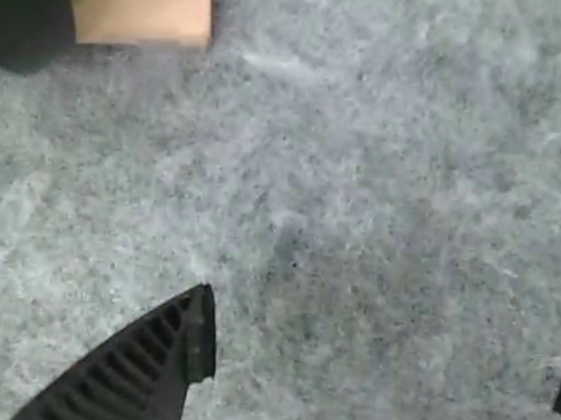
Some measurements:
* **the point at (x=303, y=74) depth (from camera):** 16 cm.
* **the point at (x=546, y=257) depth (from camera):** 16 cm.
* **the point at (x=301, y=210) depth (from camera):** 15 cm.
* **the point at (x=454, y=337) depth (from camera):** 16 cm.
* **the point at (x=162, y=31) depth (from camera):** 14 cm.
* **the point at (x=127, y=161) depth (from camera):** 15 cm.
